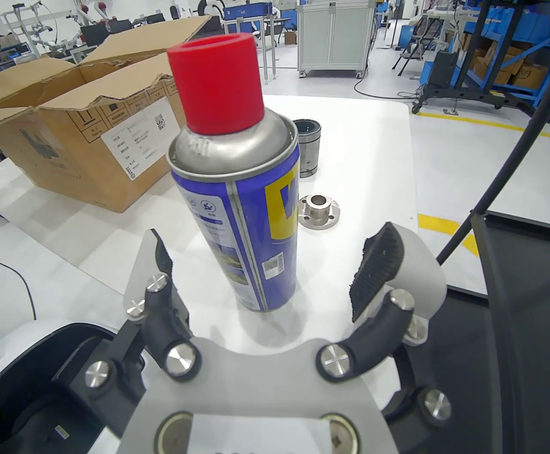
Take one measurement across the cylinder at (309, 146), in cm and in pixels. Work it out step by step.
Real size ~ 8.0 cm
Endpoints: (306, 119), (313, 174)
Apparent size = sqrt((313 - 306)**2 + (174 - 119)**2) = 55 px
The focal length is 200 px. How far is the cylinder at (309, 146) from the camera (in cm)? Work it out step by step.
Depth = focal length * real size / apparent size = 200 * 8.0 / 55 = 29.1 cm
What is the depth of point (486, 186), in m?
1.18
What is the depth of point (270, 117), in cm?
8.9
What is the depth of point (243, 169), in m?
0.08
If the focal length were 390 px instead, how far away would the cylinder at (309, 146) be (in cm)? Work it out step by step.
Depth = focal length * real size / apparent size = 390 * 8.0 / 55 = 56.7 cm
